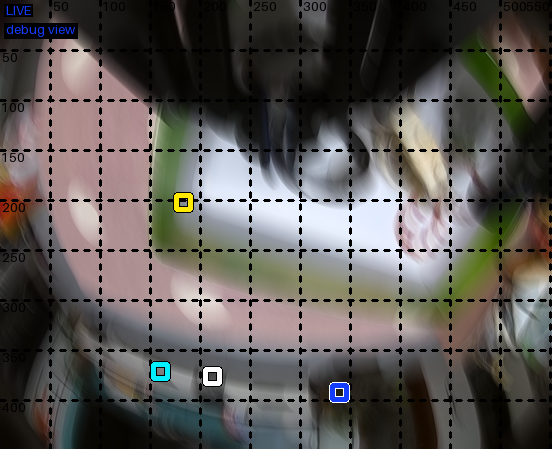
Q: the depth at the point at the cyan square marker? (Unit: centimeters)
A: 110.9 centimetres
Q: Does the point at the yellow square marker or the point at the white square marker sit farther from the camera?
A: the point at the white square marker
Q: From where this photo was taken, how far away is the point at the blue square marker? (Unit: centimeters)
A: 112.0 centimetres
